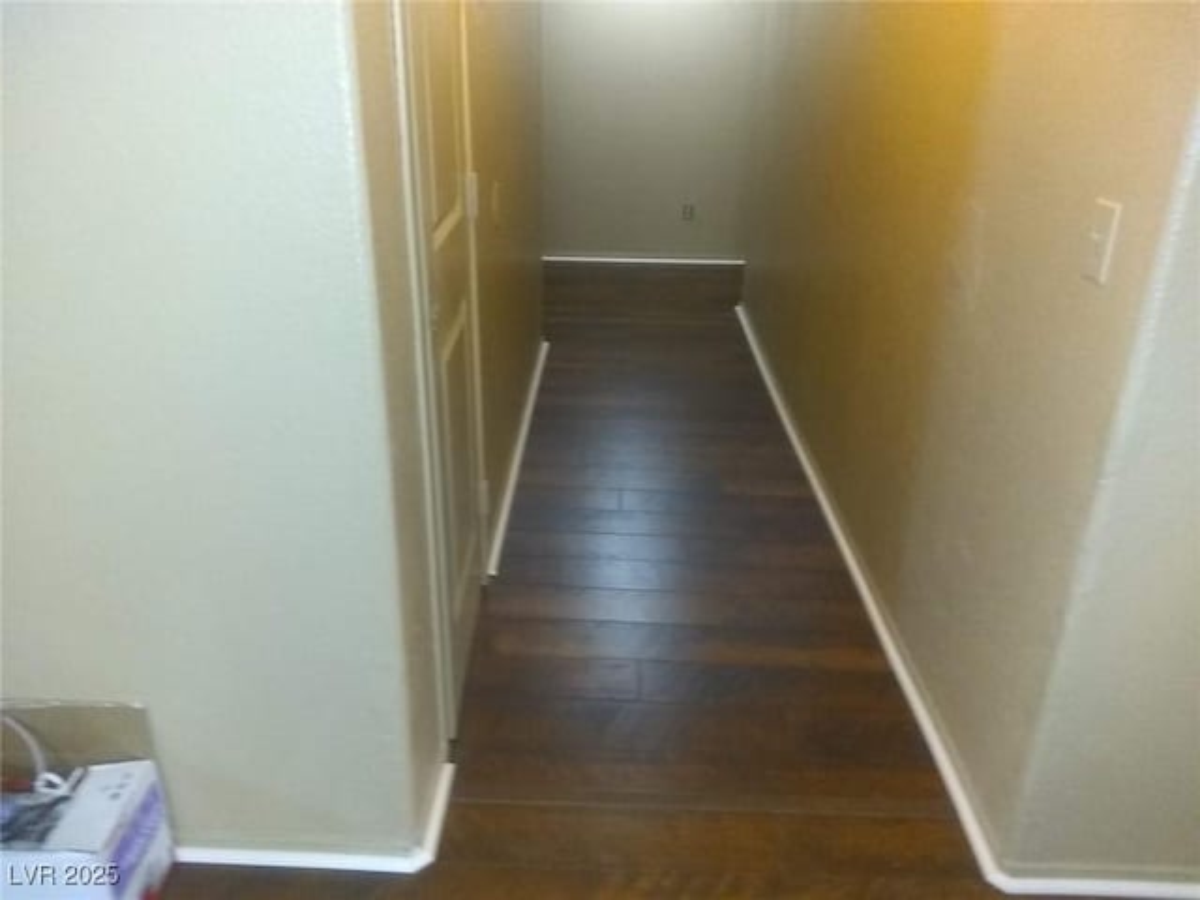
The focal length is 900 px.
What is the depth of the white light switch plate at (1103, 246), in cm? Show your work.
Edges: (1110, 198), (1095, 283)
True span ~ 12.5 cm
Apparent span = sqrt((1110 - 1095)**2 + (283 - 198)**2) = 86 px
Distance = focal length * true span / apparent span = 900 * 12.5 / 86 = 130.8 cm
